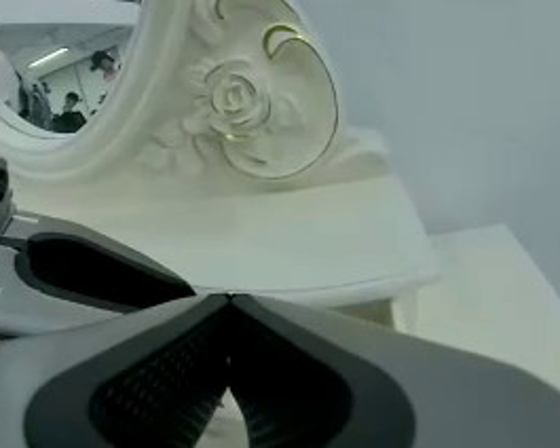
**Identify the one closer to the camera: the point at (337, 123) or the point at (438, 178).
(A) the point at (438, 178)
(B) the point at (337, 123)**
B

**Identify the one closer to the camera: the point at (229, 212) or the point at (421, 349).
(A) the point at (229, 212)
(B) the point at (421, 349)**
B

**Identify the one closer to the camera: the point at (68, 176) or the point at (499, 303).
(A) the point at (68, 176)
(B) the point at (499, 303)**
B

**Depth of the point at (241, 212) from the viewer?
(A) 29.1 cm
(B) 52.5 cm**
A

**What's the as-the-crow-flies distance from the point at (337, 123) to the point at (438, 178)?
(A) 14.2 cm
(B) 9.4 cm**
A

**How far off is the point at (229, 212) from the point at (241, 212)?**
1.4 cm

